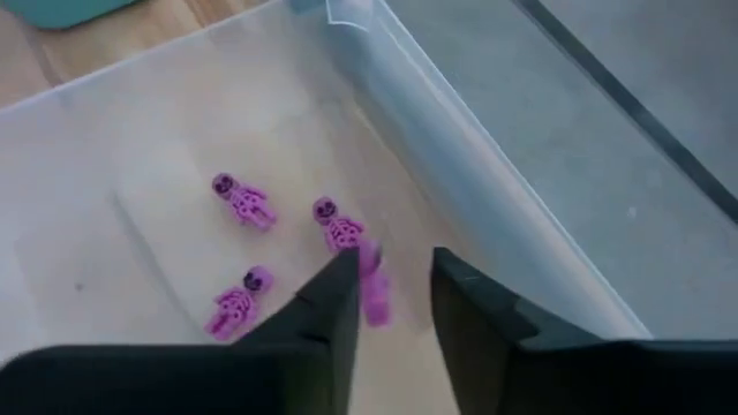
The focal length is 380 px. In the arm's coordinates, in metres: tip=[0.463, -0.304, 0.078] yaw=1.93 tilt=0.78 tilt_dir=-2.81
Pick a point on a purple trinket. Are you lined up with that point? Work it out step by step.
Purple trinket: at (374, 283)
Spot straight below the gripper: (384, 305)
Gap right in the picture ≈ -0.004 m
Gap up in the picture ≈ 0.010 m
Picture right, in the arm's axes = (cos(yaw), sin(yaw)) = (cos(1.93), sin(1.93)) = (-0.352, 0.936)
Picture up, in the arm's axes = (-sin(yaw), cos(yaw)) = (-0.936, -0.352)
Move = gap right × picture right + gap up × picture up = -0.004 × (-0.352, 0.936) + 0.010 × (-0.936, -0.352) = (-0.008, -0.007) m
New position = tip + move = (0.463, -0.304) + (-0.008, -0.007) = (0.455, -0.311) m
Distance to move = √((-0.008)² + (-0.007)²) = 0.011 m
Lined up (within 0.02 m)? 0.011 < 0.02, so yes
